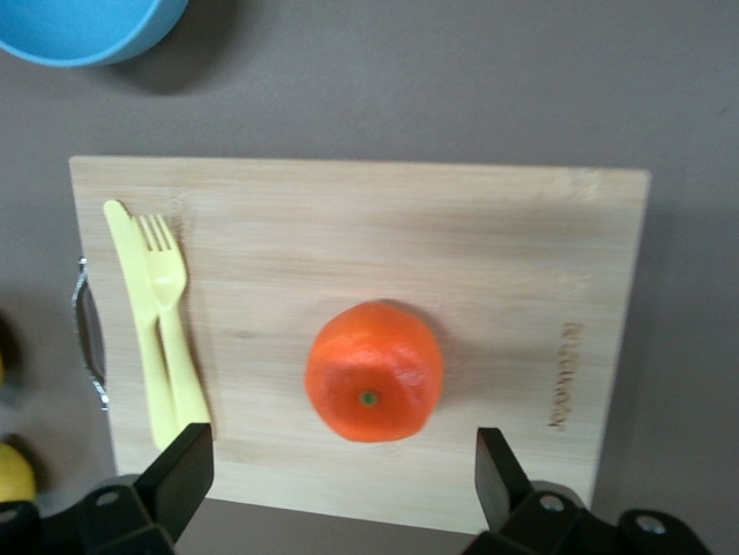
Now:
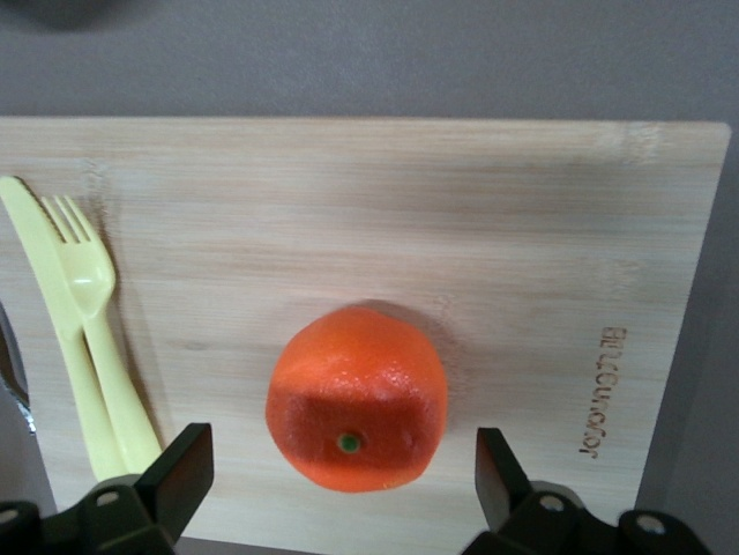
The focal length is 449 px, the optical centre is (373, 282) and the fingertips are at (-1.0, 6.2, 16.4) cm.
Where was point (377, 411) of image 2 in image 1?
[390, 374]
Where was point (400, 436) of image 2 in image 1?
[407, 395]
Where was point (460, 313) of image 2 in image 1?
[453, 310]
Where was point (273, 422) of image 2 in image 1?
[310, 385]
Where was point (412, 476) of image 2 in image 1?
[416, 429]
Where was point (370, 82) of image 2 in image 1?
[387, 135]
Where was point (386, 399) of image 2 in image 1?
[397, 366]
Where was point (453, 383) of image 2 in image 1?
[448, 366]
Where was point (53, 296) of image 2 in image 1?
[137, 293]
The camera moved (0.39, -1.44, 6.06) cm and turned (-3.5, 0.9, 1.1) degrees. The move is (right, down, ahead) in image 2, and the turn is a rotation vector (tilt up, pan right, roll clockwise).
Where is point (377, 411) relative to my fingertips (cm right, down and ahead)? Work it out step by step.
In image 1: (390, 374)
Lens distortion: small
With the camera's turn undone = (390, 374) rotated by (3.5, -0.9, -1.1) degrees = (384, 345)
Shift in y = 345 - 411 = -66 px
Pixels from centre = 345 - 282 = 63 px
Depth = (focal length × move down - pixels from centre × move ahead) / shift = (449 × (-1.44) - 63 × 6.06) / (-66) = (-646.56 - 381.78) / (-66) = -1028.34 / (-66) = 15.6 cm
Right of the camera = (x - centre x) × depth / focal length = (377 - 373) × 15.6 / 449 = 0.1 cm
Down from the camera = (y - centre y) × depth / focal length = (411 - 282) × 15.6 / 449 = 4.5 cm
Offset = (right, down, depth) - fingertips = (0.1, 4.5, 15.6) - (-1.0, 6.2, 16.4) = (1.1, -1.7, -0.8) cm
Between the fingers? maybe
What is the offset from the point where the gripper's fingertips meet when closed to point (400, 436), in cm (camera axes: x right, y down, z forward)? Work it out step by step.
In image 1: (407, 395)
Lens distortion: small
With the camera's turn undone = (407, 395) rotated by (3.5, -0.9, -1.1) degrees = (401, 366)
Shift in y = 366 - 436 = -70 px
Pixels from centre = 366 - 282 = 84 px
Depth = (focal length × move down - pixels from centre × move ahead) / shift = (449 × (-1.44) - 84 × 6.06) / (-70) = (-646.56 - 509.04) / (-70) = -1155.6 / (-70) = 16.5 cm
Right of the camera = (x - centre x) × depth / focal length = (400 - 373) × 16.5 / 449 = 1.0 cm
Down from the camera = (y - centre y) × depth / focal length = (436 - 282) × 16.5 / 449 = 5.7 cm
Offset = (right, down, depth) - fingertips = (1.0, 5.7, 16.5) - (-1.0, 6.2, 16.4) = (2.0, -0.5, 0.1) cm
Between the fingers? maybe
